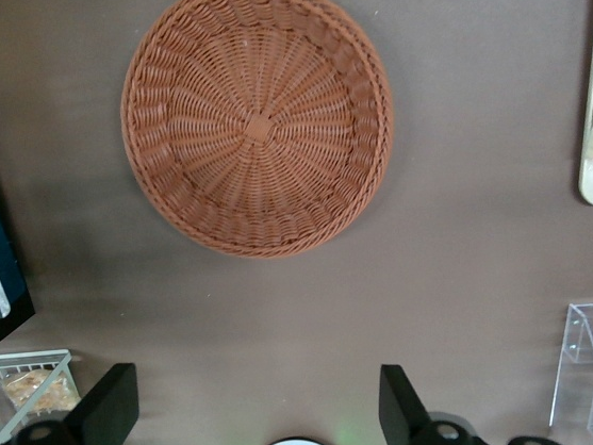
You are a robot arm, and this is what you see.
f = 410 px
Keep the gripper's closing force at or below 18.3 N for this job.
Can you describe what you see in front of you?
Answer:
I see a round, reddish-brown wicker basket on a plain grey-brown surface, with my two dark gripper fingers at the bottom of the view. Around the edges are parts of other things: a white basket holding something in clear packaging, a dark blue and black object, a clear plastic item and a pale object with a rounded end.
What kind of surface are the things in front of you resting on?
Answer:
They are resting on a plain, smooth grey-brown surface.
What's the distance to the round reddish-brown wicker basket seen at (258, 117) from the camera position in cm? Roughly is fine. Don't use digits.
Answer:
forty-eight centimetres
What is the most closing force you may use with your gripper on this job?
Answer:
I may use at most 18.3 N of closing force.
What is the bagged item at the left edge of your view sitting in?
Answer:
It is sitting in a white basket with slatted sides.
